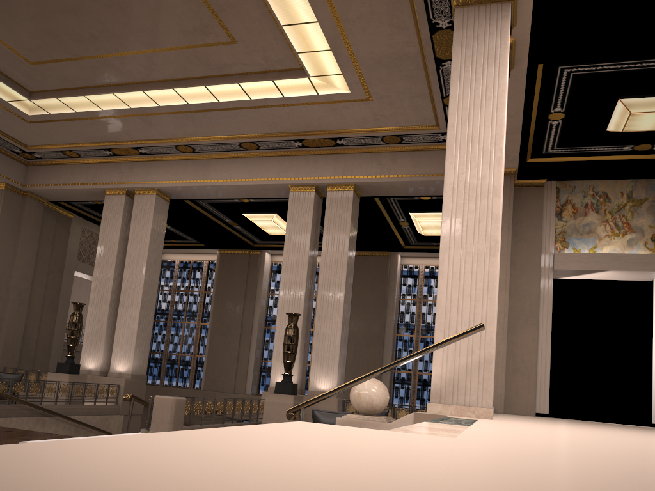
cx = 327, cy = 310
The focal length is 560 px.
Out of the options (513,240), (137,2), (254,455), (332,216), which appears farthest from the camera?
(332,216)

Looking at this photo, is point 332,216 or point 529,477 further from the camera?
point 332,216

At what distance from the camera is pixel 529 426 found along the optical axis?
5367 millimetres

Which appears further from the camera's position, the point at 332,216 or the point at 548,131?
the point at 332,216

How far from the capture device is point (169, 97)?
1267cm

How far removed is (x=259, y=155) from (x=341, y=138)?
252 cm

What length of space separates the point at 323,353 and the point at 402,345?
7.45 meters

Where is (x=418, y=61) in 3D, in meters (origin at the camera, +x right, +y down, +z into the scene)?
(1.69, -4.62, 10.48)

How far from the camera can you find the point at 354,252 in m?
14.6

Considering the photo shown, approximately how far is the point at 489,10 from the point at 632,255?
7.16 m

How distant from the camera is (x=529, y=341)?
493 inches

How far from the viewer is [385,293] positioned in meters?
20.5

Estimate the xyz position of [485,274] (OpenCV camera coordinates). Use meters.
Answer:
(1.87, -0.42, 6.68)

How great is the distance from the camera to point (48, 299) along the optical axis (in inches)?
729

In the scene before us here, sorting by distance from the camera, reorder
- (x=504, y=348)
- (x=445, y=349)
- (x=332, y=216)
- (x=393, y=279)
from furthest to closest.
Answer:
(x=393, y=279) → (x=332, y=216) → (x=504, y=348) → (x=445, y=349)

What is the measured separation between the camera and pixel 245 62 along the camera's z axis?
1123 cm

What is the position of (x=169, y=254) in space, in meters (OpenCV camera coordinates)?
(-6.76, -2.40, 24.16)

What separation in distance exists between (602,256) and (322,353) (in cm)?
670

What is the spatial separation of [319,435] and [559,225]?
12.2 metres

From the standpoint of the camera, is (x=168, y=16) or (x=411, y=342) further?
(x=411, y=342)

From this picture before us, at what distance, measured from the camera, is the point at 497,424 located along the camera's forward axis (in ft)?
16.1

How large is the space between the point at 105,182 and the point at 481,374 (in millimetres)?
13583

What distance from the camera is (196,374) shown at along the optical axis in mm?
22928
